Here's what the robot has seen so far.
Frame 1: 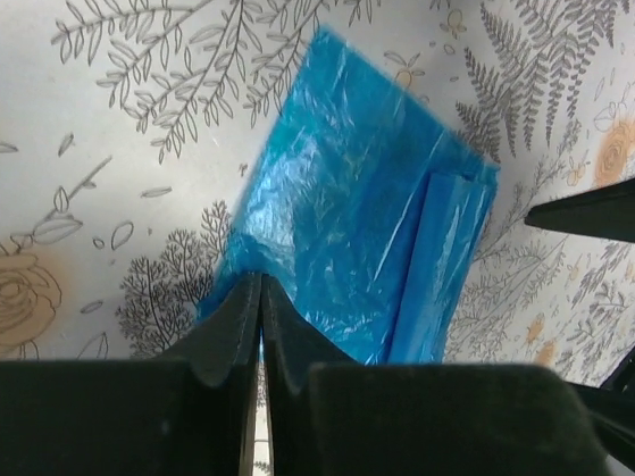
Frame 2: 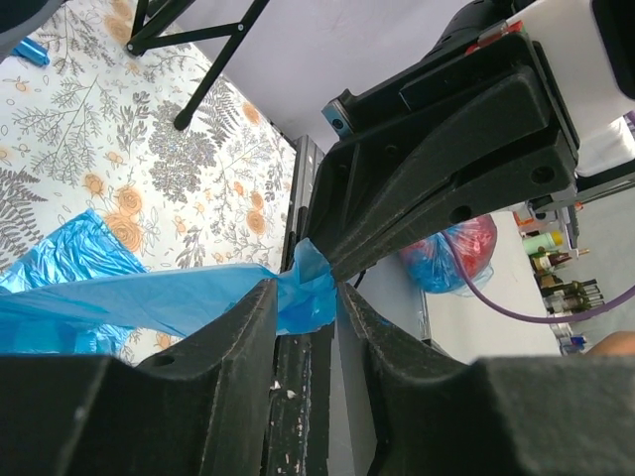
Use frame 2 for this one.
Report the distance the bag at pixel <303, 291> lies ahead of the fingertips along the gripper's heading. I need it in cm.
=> 0.5
